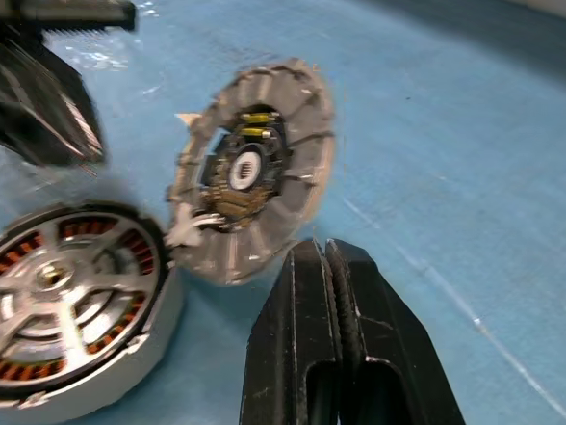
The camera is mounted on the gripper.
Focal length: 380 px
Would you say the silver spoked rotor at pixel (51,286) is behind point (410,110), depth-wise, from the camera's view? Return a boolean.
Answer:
False
